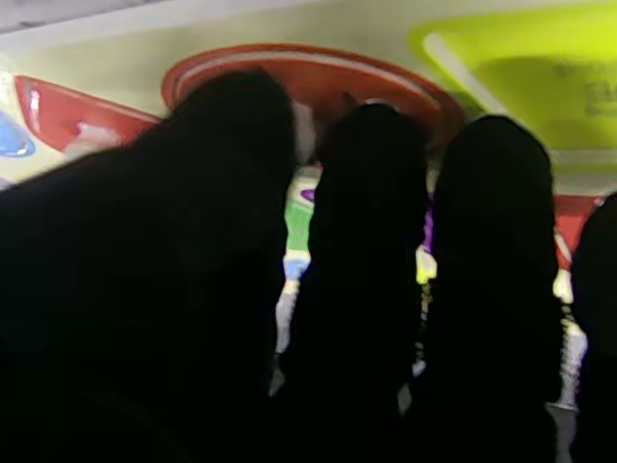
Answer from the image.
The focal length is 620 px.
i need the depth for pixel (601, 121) 9.8 centimeters.
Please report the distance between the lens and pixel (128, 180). 6.8 centimeters.
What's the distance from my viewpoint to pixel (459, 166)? 10.4 centimeters.
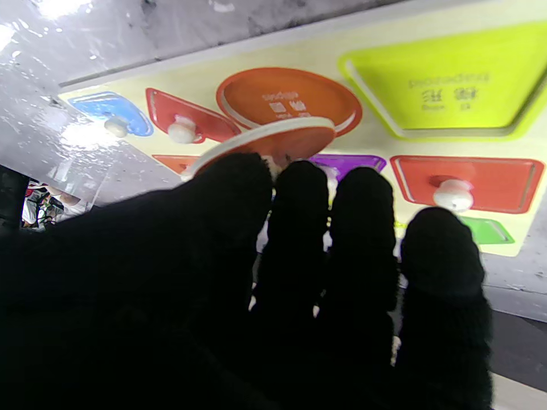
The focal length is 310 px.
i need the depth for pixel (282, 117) 12.9 centimeters.
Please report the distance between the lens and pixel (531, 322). 39.3 centimeters.
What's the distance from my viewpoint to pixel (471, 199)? 13.7 centimeters.
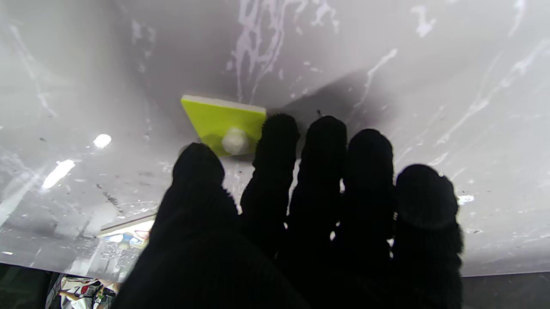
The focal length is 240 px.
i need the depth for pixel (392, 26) 7.9 centimeters.
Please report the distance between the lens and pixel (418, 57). 8.7 centimeters.
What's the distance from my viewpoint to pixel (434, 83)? 9.5 centimeters.
